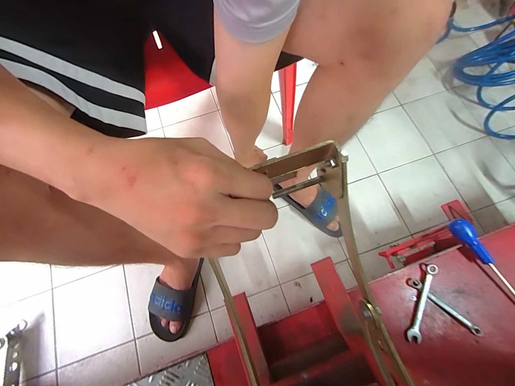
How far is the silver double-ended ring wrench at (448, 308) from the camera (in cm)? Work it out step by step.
Opposite edges: (409, 279), (482, 334)
Actual size across the view ≈ 16.9 cm
Size in the image = √((482 − 409)² + (334 − 279)²) = 91 px
Focal length ≈ 230 px
Distance = focal length × actual size ÷ size in the image = 230 × 16.9 ÷ 91 = 42.7 cm
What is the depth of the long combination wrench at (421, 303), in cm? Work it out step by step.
Opposite edges: (431, 263), (412, 342)
Actual size across the view ≈ 15.1 cm
Size in the image = √((431 − 412)² + (342 − 263)²) = 81 px
Distance = focal length × actual size ÷ size in the image = 230 × 15.1 ÷ 81 = 42.9 cm
